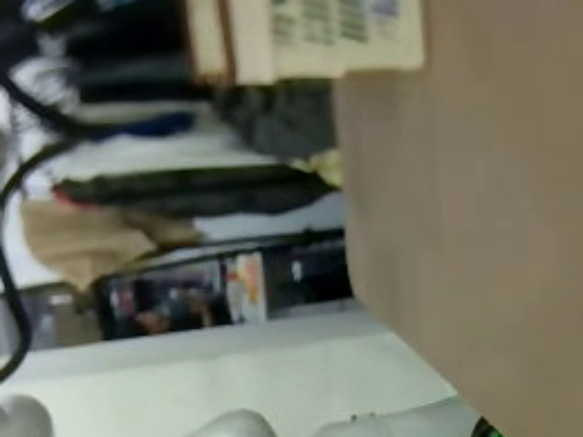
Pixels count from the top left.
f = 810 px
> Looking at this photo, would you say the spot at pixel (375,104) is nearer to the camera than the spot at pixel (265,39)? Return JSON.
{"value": false}
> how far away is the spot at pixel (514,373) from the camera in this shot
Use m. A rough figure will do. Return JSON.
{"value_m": 0.7}
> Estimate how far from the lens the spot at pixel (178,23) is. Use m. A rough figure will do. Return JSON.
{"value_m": 1.9}
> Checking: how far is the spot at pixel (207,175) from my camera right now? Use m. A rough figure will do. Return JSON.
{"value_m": 1.9}
